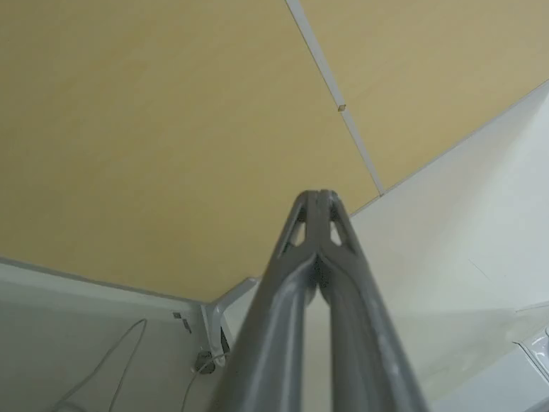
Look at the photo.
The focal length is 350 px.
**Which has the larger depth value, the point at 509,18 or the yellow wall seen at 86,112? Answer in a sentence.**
Between the point at 509,18 and the yellow wall seen at 86,112, the more distant from the lens is the point at 509,18.

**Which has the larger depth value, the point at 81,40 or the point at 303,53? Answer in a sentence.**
Between the point at 81,40 and the point at 303,53, the more distant from the lens is the point at 303,53.

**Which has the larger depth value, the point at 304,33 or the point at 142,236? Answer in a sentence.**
Between the point at 304,33 and the point at 142,236, the more distant from the lens is the point at 142,236.

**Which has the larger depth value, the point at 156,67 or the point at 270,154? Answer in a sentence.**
Between the point at 156,67 and the point at 270,154, the more distant from the lens is the point at 270,154.

